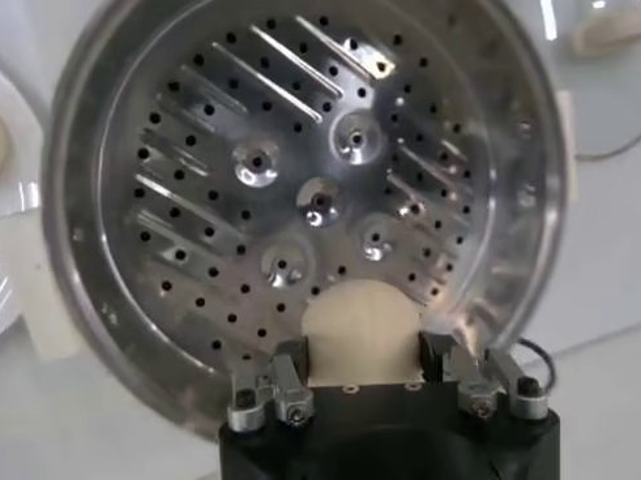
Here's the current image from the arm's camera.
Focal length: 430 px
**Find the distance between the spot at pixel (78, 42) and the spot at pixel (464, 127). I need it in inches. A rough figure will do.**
Around 10 in.

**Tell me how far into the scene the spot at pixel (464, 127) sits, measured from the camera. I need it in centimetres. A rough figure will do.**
Around 32 cm.

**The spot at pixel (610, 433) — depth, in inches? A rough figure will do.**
Around 16 in.

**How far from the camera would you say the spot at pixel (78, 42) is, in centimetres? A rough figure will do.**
Around 20 cm.

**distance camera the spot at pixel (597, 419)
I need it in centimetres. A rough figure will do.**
Around 44 cm.

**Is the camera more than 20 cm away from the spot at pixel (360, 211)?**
Yes.

